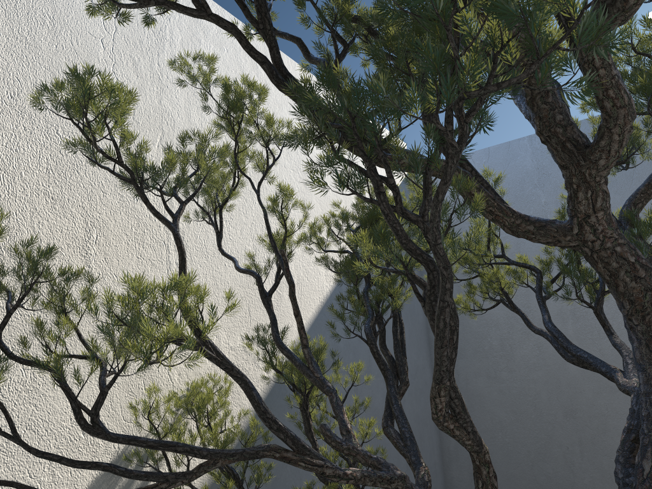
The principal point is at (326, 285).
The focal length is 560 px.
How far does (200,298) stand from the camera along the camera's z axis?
4.32 ft

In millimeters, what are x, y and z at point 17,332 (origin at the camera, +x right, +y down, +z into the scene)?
(-983, 151, 1794)

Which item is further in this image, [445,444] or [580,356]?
[445,444]

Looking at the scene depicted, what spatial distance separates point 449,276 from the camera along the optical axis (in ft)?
3.26

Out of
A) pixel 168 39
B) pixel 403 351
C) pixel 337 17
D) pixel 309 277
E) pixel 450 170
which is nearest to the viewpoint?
pixel 450 170

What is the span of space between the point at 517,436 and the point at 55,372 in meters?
3.64

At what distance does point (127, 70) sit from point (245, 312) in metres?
1.19

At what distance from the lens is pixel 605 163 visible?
49.7 inches

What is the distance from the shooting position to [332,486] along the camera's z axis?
185 cm

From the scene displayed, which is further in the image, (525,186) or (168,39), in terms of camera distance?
(525,186)

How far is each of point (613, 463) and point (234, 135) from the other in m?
3.41

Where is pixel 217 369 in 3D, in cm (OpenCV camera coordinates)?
(-49, 38, 252)

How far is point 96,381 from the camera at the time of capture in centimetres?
200

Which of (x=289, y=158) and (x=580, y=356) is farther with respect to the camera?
(x=289, y=158)

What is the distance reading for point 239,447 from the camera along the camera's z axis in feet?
8.41

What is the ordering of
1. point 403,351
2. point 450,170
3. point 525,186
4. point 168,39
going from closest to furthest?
1. point 450,170
2. point 403,351
3. point 168,39
4. point 525,186

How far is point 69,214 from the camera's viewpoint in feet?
6.63

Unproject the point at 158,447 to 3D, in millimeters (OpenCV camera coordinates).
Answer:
(-401, 390, 1353)

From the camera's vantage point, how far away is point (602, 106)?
3.83 feet

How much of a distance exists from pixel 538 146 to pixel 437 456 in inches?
99.6

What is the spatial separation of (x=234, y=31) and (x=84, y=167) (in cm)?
110

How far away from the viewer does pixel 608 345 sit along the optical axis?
394 centimetres

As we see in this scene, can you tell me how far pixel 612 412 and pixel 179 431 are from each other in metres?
3.19
